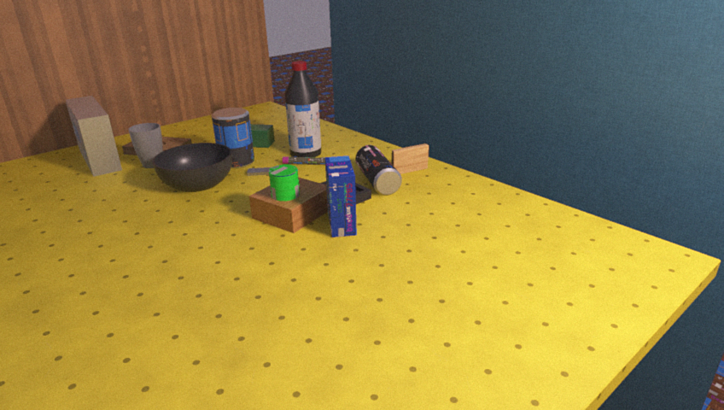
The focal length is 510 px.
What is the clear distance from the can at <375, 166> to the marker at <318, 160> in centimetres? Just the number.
3.8
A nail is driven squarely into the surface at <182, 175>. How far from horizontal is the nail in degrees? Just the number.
4
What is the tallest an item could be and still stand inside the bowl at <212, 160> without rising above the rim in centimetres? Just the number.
5.4
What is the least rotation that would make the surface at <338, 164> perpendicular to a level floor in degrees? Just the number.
90
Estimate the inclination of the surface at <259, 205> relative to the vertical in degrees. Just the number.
0
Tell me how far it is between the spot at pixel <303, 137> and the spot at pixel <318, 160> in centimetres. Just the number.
6.2
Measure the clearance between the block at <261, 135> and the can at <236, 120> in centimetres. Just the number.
5.5
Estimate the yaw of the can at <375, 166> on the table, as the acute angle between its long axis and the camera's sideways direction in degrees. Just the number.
74
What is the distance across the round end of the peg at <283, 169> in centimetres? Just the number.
4.7
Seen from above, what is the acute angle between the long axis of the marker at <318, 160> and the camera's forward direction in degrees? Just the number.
82
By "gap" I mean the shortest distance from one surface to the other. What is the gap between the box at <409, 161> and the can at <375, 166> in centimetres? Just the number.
1.1
